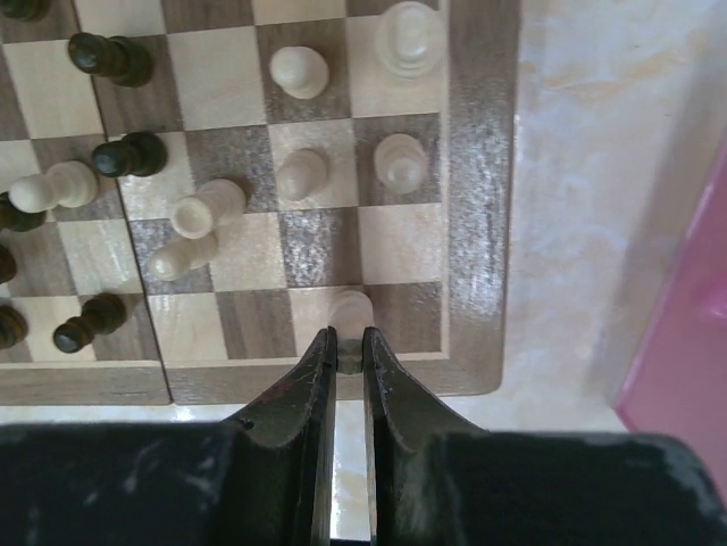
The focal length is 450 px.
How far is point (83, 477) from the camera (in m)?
0.031
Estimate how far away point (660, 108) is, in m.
0.169
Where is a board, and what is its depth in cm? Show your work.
Pixel: (218, 332)
Endpoints: (94, 201), (508, 201)
Size in pixels = 508 - 94 = 414 px
True size: about 15.4 cm
Depth = focal length * true size / size in pixels = 450 * 15.4 / 414 = 16.7 cm
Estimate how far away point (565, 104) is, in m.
0.170
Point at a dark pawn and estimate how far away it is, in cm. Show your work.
Pixel: (117, 57)
Endpoints: (70, 42), (152, 72)
Size in pixels = sqrt((152 - 70)^2 + (72 - 42)^2) = 87 px
True size: about 2.6 cm
Depth = focal length * true size / size in pixels = 450 * 2.6 / 87 = 13.4 cm
